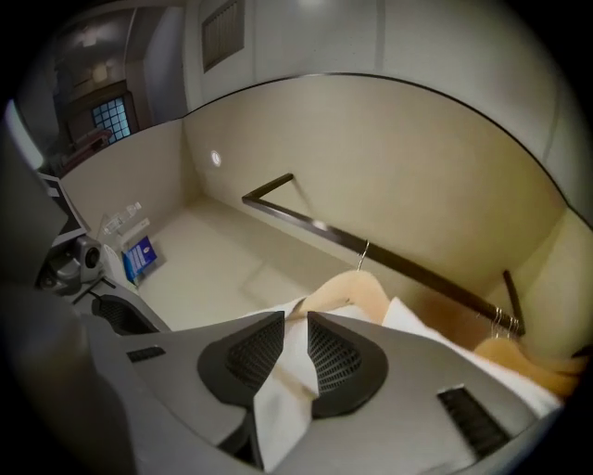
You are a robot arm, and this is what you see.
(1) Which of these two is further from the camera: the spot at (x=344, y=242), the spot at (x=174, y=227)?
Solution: the spot at (x=174, y=227)
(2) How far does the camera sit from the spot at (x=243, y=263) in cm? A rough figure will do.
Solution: 52 centimeters
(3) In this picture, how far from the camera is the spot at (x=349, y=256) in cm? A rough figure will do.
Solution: 51 centimeters
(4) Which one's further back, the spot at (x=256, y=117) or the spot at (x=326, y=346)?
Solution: the spot at (x=256, y=117)
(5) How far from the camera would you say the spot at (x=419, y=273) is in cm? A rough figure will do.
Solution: 18 centimeters
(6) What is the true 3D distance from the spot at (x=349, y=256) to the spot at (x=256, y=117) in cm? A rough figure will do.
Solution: 59 centimeters
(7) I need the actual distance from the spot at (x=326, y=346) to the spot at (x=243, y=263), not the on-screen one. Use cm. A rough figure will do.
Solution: 50 centimeters
